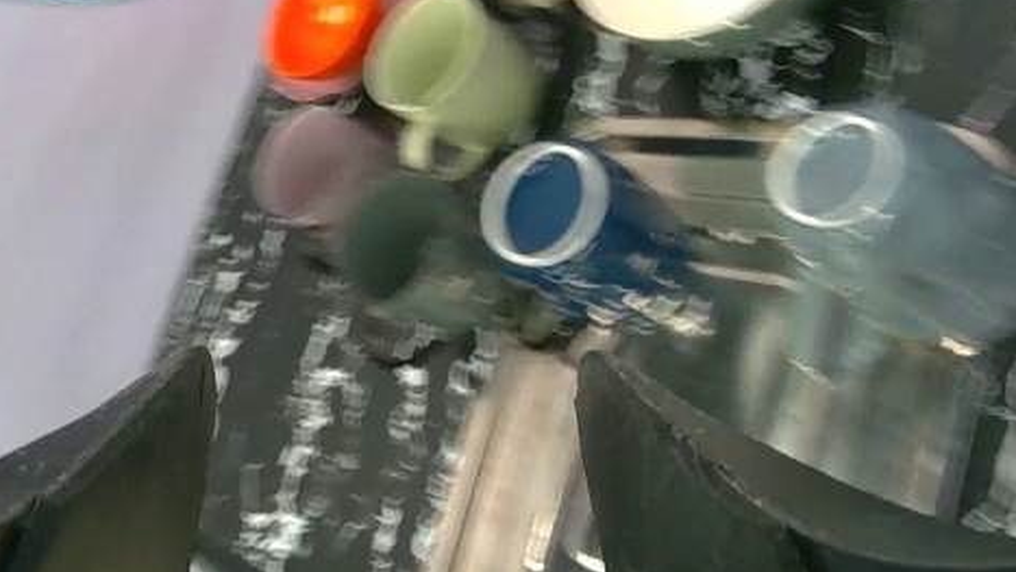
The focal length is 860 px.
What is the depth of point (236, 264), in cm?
77.5
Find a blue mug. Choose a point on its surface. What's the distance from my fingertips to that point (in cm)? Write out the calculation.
Where the fingertips would meet: at (394, 370), depth ≈ 14.9 cm
Blue mug: at (577, 229), depth ≈ 44.1 cm
Ahead = object depth − fingertip depth = 44.1 − 14.9 = 29.2 cm
Right of the fingertips ≈ 9.1 cm
Down from the fingertips ≈ -3.5 cm
Straight-line distance = √(ahead² + right² + down²) = √(29.2² + 9.1² + (-3.5)²) = 30.8 cm
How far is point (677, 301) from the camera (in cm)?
48.5
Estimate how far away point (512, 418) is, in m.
0.531
